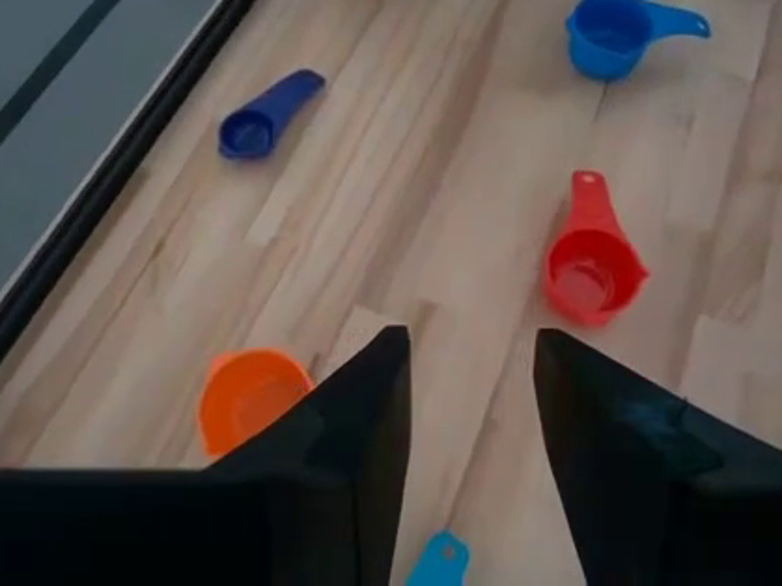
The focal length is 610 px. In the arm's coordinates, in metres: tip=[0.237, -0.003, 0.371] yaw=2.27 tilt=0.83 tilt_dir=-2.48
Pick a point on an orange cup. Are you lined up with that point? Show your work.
Orange cup: pixel (258, 381)
Spot straight below the gripper: (426, 520)
Error right in the image ≈ -0.129 m
Error up in the image ≈ 0.095 m
Image right, in the arm's axes = (cos(yaw), sin(yaw)) = (cos(2.27), sin(2.27)) = (-0.644, 0.765)
Image up, in the arm's axes = (-sin(yaw), cos(yaw)) = (-0.765, -0.644)
Move = error right · image right + error up · image up = -0.129 · (-0.644, 0.765) + 0.095 · (-0.765, -0.644) = (0.010, -0.160) m
Goal = tip + move = (0.237, -0.003) + (0.010, -0.160) = (0.247, -0.163) m
Length of the move = √(0.010² + (-0.160)²) = 0.160 m
Lined up (within 0.02 m)? 0.160 ≥ 0.02, so no
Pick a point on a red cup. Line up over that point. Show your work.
Red cup: pixel (594, 271)
Spot straight below the gripper: (426, 520)
Error right in the image ≈ 0.142 m
Error up in the image ≈ 0.190 m
Image right, in the arm's axes = (cos(yaw), sin(yaw)) = (cos(2.27), sin(2.27)) = (-0.644, 0.765)
Image up, in the arm's axes = (-sin(yaw), cos(yaw)) = (-0.765, -0.644)
Move = error right · image right + error up · image up = 0.142 · (-0.644, 0.765) + 0.190 · (-0.765, -0.644) = (-0.237, -0.014) m
Goal = tip + move = (0.237, -0.003) + (-0.237, -0.014) = (0.000, -0.017) m
Length of the move = √((-0.237)² + (-0.014)²) = 0.237 m
Lined up to begin with (within 0.02 m)? 0.237 ≥ 0.02, so no
